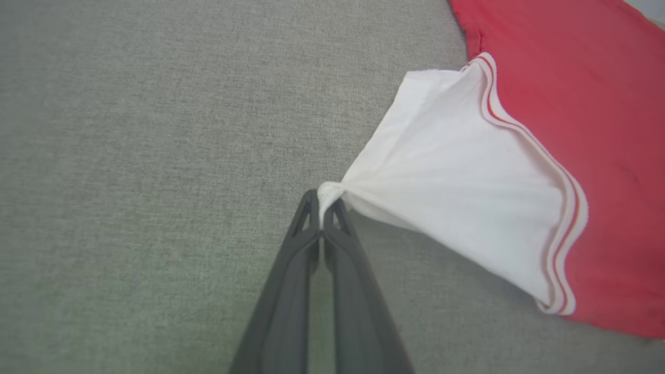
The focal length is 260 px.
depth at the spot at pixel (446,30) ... 19.9 cm
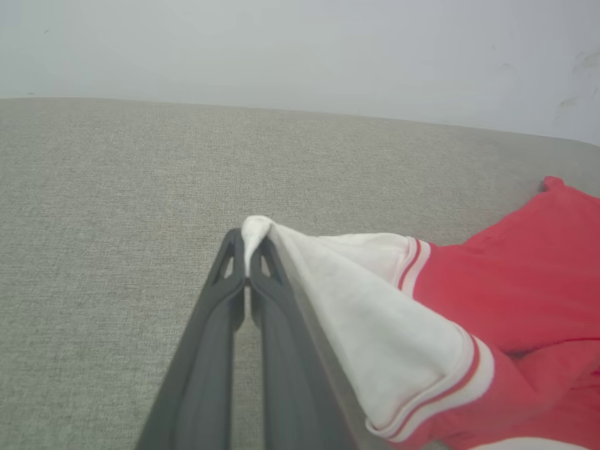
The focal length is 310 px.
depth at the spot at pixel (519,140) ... 49.1 cm
